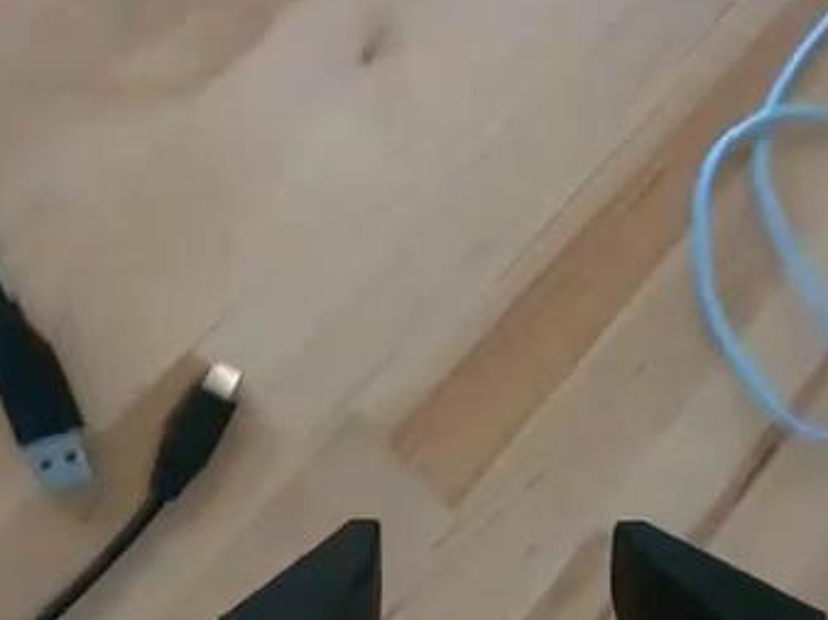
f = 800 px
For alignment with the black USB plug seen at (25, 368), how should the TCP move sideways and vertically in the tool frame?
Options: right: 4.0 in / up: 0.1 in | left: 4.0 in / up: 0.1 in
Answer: left: 4.0 in / up: 0.1 in
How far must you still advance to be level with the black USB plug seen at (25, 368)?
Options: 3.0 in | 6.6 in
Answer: 3.0 in
